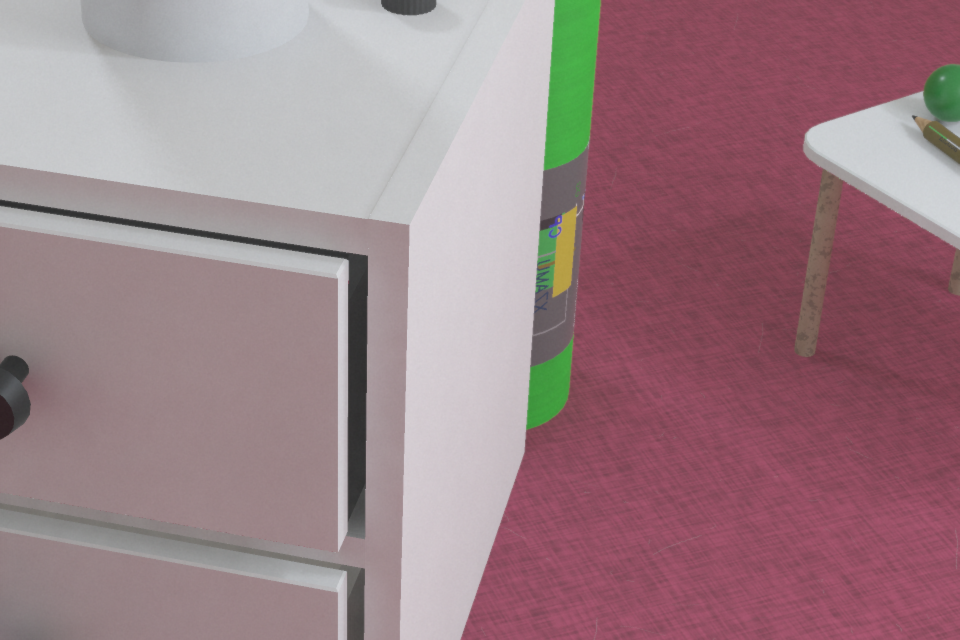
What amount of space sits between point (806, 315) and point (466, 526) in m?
0.31

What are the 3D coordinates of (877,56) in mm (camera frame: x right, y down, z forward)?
(294, -195, 1410)

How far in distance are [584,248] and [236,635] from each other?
1.636 feet

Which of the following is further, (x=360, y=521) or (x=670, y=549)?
(x=670, y=549)

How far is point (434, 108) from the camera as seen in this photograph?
0.69 metres

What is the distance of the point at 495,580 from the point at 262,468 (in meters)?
0.26

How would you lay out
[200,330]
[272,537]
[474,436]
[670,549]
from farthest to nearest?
[670,549] → [474,436] → [272,537] → [200,330]

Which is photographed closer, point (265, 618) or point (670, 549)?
point (265, 618)

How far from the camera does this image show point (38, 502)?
2.353 ft

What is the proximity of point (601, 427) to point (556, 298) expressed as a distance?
0.270ft

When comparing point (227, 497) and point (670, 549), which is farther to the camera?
point (670, 549)

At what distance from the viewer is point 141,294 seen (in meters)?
0.64

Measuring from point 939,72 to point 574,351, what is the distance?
24.9cm

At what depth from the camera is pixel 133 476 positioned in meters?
0.68

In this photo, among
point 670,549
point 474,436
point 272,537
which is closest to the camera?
point 272,537

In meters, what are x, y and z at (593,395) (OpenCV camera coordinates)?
(0.061, 0.041, 1.030)

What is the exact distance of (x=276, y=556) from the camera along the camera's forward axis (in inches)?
34.72

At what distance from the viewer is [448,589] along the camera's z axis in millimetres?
809

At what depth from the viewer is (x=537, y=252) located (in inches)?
36.14

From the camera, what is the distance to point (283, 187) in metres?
0.63

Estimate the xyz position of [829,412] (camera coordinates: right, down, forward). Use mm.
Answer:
(188, 50, 1026)

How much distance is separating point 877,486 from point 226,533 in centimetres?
40.0

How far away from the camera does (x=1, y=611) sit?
735 mm
